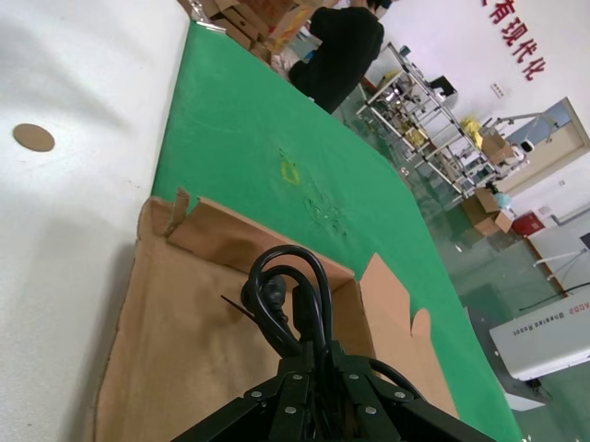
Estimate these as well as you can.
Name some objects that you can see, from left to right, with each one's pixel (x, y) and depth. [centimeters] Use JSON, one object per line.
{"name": "open cardboard box", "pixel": [180, 353], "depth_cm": 23.9}
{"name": "yellow plastic bag", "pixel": [471, 126], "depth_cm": 441.2}
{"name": "brown cardboard box", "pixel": [481, 209], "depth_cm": 492.3}
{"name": "brown cardboard box", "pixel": [496, 148], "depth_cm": 457.1}
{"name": "red box", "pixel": [528, 224], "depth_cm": 614.6}
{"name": "white machine", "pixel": [554, 337], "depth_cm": 191.3}

